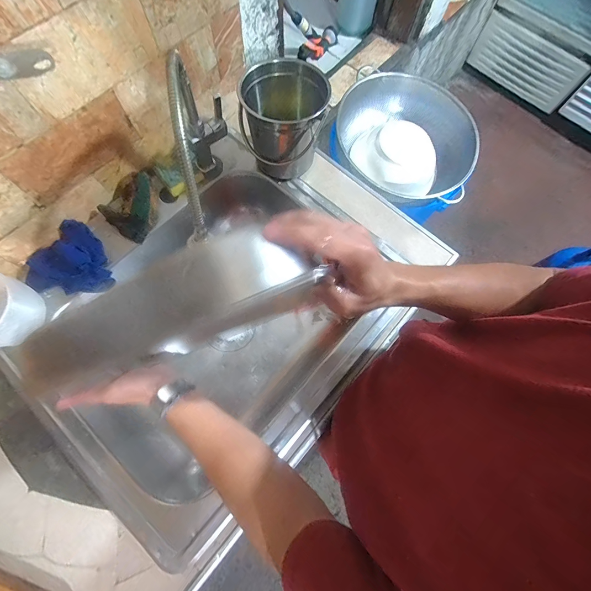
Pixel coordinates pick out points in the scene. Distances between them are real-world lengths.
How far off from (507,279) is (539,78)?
6.502 feet

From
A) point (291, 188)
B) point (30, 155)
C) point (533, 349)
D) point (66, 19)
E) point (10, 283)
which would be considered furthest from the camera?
point (291, 188)

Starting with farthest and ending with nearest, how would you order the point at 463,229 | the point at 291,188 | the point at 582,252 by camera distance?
the point at 463,229 > the point at 582,252 > the point at 291,188

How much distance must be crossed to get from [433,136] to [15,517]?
3.648 feet

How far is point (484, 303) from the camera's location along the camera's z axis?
327mm

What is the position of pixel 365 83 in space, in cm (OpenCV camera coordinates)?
(16.9, -51.3, 74.4)

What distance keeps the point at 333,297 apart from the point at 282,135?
41.7 cm

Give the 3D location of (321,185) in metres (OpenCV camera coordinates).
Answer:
(0.055, -0.230, 0.647)

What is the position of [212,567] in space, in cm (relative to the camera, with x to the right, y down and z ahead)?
(-12.1, 39.9, 45.2)

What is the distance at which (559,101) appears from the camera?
161.2 centimetres

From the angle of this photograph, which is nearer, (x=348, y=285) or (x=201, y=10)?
(x=348, y=285)

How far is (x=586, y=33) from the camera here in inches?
52.65

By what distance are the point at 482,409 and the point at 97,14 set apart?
2.039ft

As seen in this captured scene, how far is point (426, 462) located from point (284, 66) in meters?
0.610

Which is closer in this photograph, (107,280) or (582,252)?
(107,280)

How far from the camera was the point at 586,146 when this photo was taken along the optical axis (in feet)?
5.158

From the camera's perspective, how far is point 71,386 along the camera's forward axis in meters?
0.355

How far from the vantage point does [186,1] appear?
474 mm

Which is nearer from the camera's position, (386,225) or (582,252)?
(386,225)

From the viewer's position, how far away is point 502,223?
1577 mm

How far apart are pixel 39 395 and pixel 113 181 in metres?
0.413

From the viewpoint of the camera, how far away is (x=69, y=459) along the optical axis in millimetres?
478

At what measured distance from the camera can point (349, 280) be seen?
263 mm
